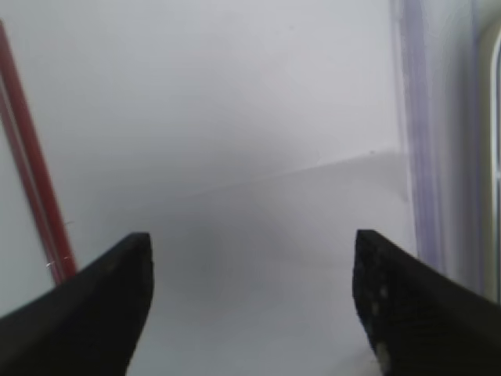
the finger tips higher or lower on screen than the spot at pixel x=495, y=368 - higher
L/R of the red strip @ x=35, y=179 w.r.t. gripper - left
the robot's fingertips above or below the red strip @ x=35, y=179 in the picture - below
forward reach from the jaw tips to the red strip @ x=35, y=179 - 4.9 cm
